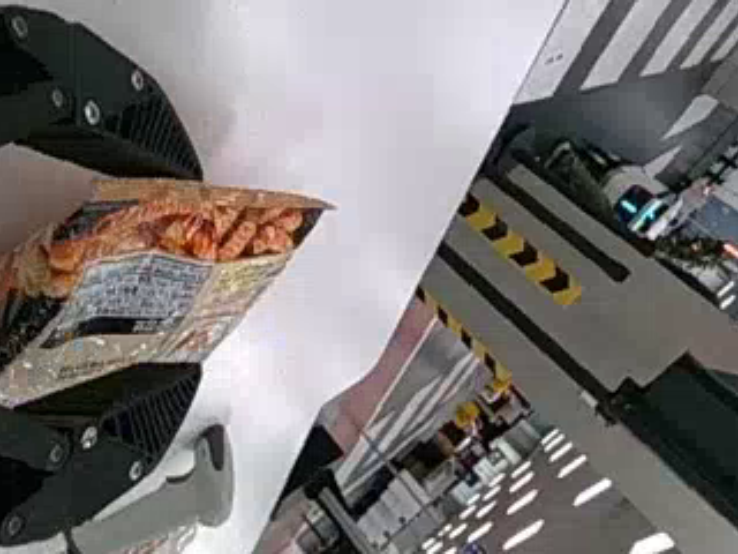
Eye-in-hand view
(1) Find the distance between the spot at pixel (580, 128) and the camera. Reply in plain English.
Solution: 332 centimetres.
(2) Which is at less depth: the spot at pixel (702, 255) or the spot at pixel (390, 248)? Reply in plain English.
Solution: The spot at pixel (390, 248) is in front.
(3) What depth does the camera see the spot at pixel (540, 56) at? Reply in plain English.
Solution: Maybe 218 centimetres.
